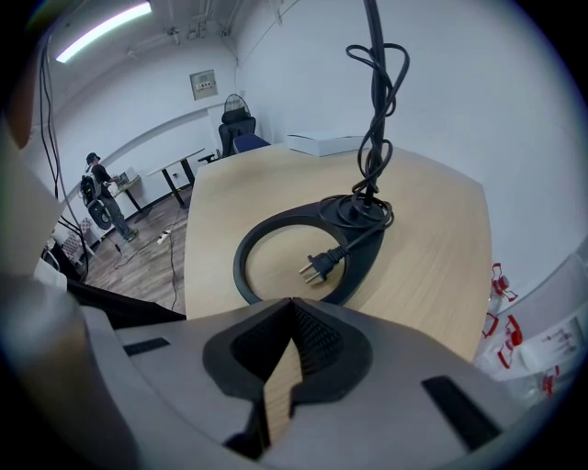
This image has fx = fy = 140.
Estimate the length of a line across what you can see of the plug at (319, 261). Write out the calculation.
Actual span ~ 2.4 cm
Edges: (313, 256), (331, 271)
Span in pixels = sqrt((331 - 313)**2 + (271 - 256)**2) = 23 px
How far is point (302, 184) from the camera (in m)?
0.300
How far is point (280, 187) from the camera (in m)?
0.301
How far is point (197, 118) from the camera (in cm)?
192.3
